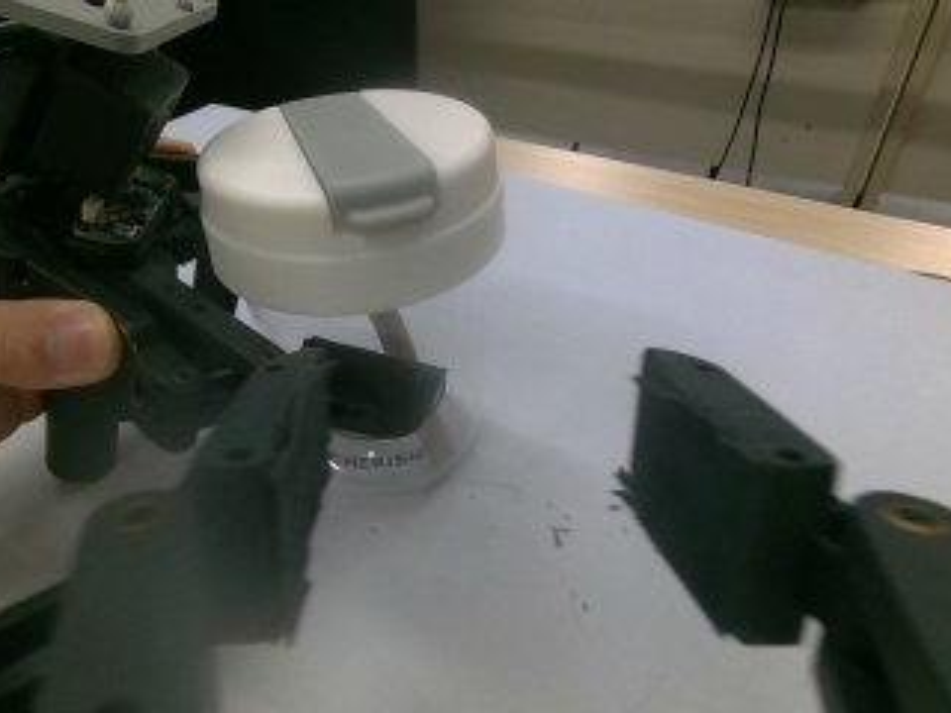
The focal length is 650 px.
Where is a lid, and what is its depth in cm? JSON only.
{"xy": [352, 191], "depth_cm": 13.9}
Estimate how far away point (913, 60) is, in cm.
112.7
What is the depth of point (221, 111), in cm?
55.7
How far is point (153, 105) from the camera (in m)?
0.145
